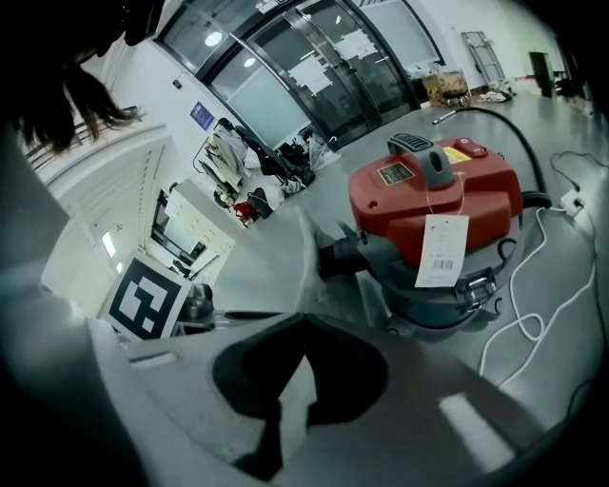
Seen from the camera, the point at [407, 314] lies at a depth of 0.9 ft.
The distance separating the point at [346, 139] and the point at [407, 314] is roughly 8.4 ft.
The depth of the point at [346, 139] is 6.5 ft.
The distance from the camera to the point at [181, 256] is 15.3 ft.
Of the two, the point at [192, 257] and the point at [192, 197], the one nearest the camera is the point at [192, 197].
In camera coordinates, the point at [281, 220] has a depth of 5.4 ft.
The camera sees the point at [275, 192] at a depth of 6.5 ft.
